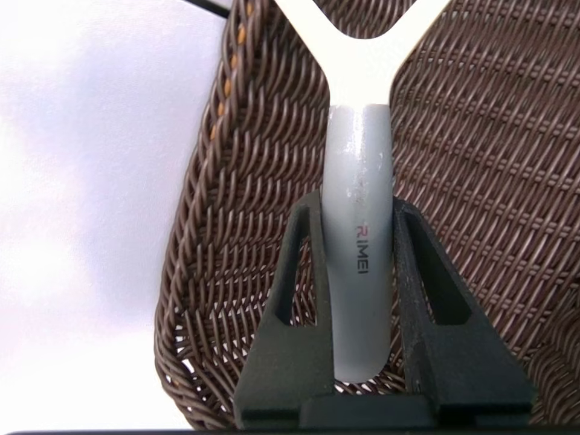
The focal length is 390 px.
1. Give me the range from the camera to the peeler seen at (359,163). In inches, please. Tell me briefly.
It's 5.1 inches away.
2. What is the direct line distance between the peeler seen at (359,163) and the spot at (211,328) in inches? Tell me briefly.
Approximately 5.3 inches.
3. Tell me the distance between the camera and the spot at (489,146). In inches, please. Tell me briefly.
Estimated at 7.4 inches.
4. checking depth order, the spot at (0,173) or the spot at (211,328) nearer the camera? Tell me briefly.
The spot at (0,173) is closer to the camera.
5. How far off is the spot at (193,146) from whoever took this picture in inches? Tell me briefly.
About 7.4 inches from the camera.
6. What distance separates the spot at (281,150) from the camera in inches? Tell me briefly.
Depth: 7.7 inches.
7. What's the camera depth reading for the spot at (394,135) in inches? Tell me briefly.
The camera is 8.7 inches from the spot at (394,135).
